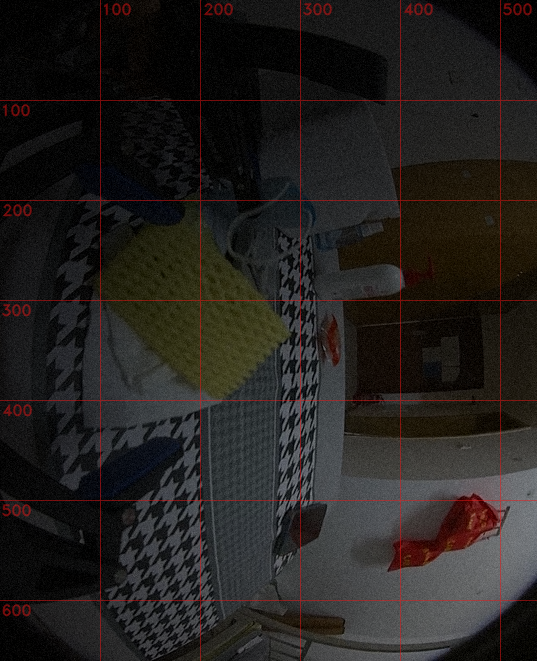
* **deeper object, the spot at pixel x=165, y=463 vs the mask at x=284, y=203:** The mask at x=284, y=203
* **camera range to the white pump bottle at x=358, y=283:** 14.2 in
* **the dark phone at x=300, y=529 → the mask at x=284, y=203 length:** 16.5 in
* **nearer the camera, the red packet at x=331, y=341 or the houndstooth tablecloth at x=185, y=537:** The houndstooth tablecloth
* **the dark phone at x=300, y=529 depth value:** 11.6 in
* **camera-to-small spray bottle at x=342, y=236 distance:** 16.5 in
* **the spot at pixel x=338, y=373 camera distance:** 18.5 in
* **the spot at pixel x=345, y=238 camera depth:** 16.6 in
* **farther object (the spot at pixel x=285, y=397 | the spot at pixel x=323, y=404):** The spot at pixel x=323, y=404
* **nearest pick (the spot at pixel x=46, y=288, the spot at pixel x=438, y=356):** The spot at pixel x=46, y=288
